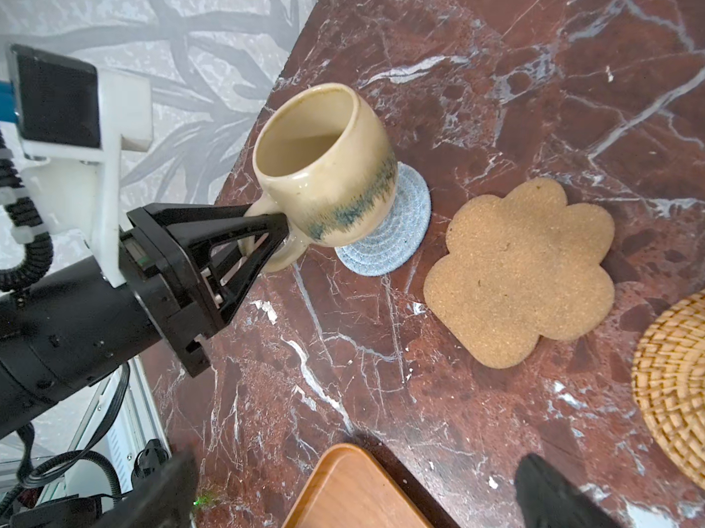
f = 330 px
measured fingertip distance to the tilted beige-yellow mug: 0.156 m
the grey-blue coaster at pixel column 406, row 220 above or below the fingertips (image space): above
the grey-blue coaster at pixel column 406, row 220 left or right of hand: right
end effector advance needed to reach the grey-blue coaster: 0.220 m
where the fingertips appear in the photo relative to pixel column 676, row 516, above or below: above
